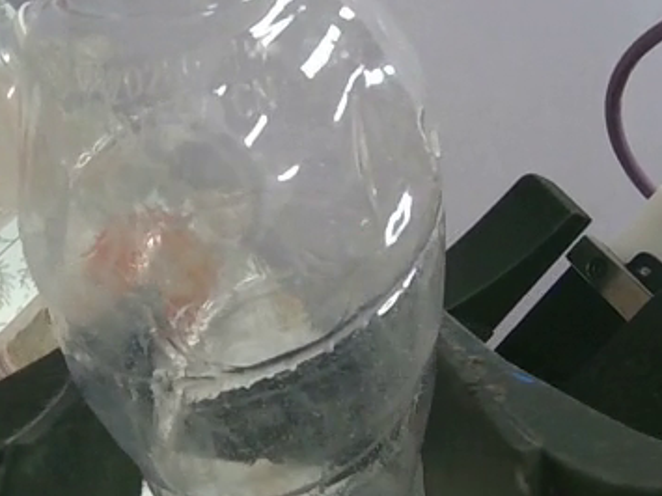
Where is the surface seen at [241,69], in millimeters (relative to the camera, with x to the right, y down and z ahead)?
(-11, -22, 91)

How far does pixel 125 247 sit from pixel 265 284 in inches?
0.73

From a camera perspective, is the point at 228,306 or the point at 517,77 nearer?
the point at 228,306

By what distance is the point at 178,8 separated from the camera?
0.279ft

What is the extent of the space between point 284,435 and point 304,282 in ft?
0.080

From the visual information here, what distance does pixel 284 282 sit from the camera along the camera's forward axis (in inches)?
3.78

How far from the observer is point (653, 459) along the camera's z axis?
7.2cm

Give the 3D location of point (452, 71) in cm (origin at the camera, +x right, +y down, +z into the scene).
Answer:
(11.1, -16.3, 67.9)

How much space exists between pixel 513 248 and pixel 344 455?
0.319ft

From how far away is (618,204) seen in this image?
0.682 m

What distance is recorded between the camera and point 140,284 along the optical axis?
92mm

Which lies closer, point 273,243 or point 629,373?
point 273,243

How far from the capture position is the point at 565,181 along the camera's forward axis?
0.688m

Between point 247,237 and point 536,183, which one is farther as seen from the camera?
point 536,183

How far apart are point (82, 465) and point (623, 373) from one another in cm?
13.6

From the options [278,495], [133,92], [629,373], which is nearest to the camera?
[133,92]

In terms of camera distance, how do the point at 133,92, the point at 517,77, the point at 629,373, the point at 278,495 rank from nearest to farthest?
the point at 133,92
the point at 278,495
the point at 629,373
the point at 517,77

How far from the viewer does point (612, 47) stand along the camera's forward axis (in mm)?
630

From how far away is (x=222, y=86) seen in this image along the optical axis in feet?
0.296

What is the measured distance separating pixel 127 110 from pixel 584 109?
0.630 m

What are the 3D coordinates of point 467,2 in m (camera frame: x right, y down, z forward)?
(0.120, -0.218, 0.651)

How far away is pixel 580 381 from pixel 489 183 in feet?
1.736

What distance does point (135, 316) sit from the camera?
0.307ft
